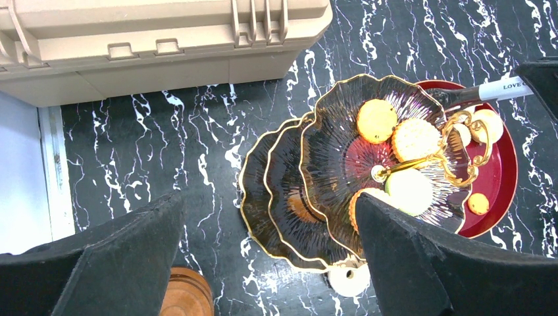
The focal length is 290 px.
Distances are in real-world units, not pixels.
[INFO] the point at <198, 149> / the point at <226, 211> distance: 4.5 inches.
[INFO] distance from camera to the point at <120, 143>: 18.1 inches.
[INFO] camera-to-point at <226, 211> distance: 18.5 inches.
[INFO] the point at <198, 149> distance from lens: 18.9 inches.
[INFO] viewer distance to the point at <454, 236>: 3.4 inches.
[INFO] depth reading for the point at <507, 131>: 21.8 inches.
[INFO] more distant of the point at <152, 261> / the point at <247, 95>: The point at <247, 95>.
